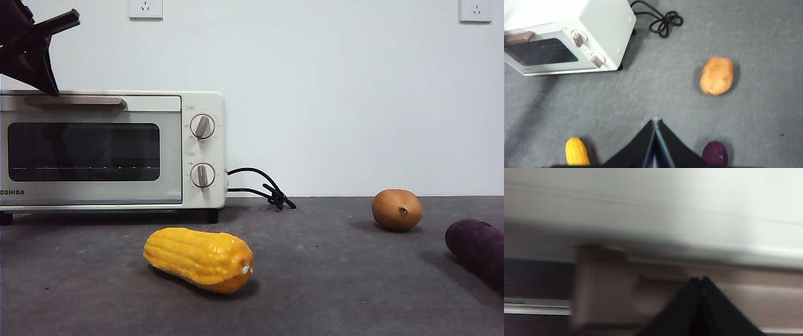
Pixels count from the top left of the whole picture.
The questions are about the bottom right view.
Are my fingertips within 1.4 centimeters of the beige bar handle near (761, 301)?
[a] Yes
[b] No
Answer: [b] No
